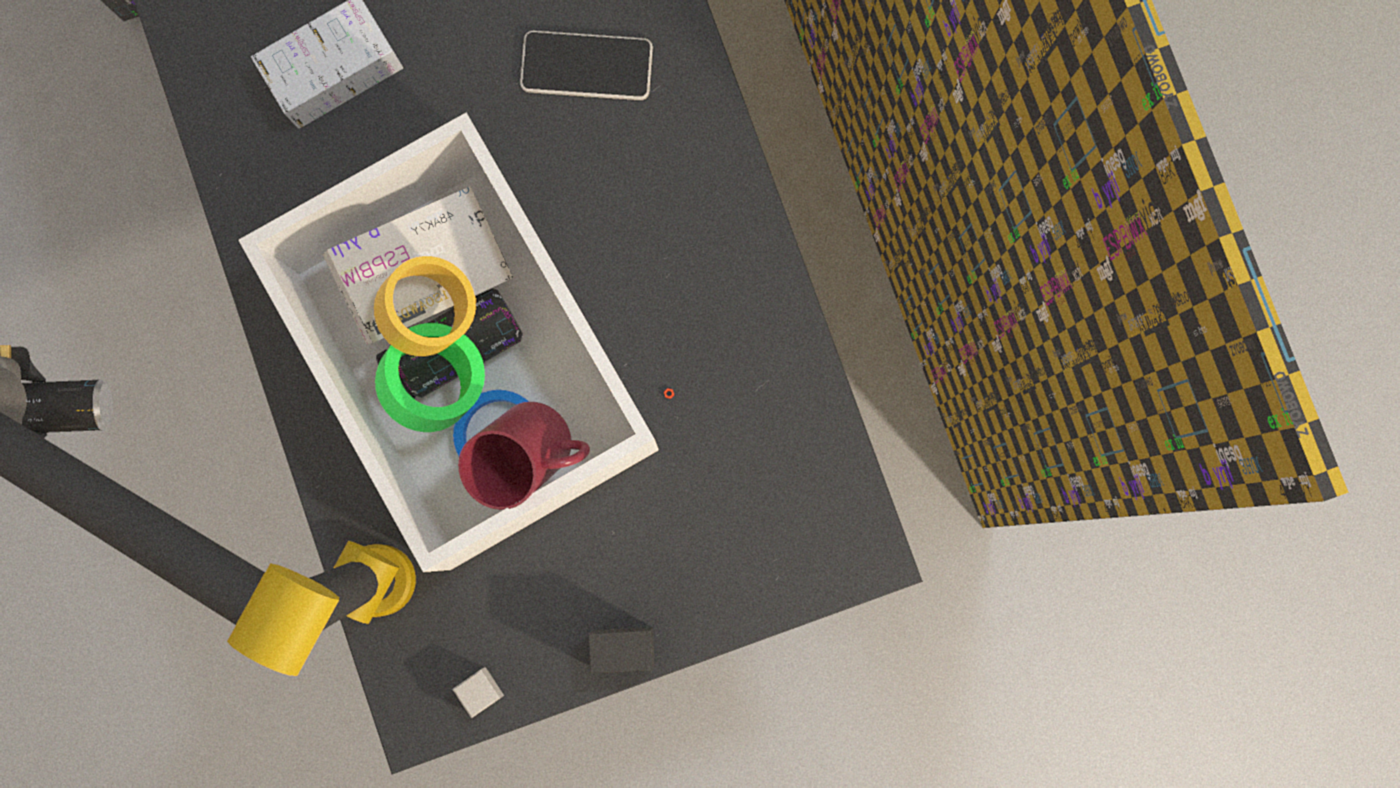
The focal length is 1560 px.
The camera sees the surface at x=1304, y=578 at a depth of 2.56 m.
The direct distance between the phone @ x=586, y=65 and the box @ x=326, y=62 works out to 0.28 m.
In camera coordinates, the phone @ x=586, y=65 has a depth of 1.74 m.
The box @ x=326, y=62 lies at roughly 1.68 m from the camera.
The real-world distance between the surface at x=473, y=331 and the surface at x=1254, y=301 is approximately 0.81 m.
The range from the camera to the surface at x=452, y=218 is 1.62 m.
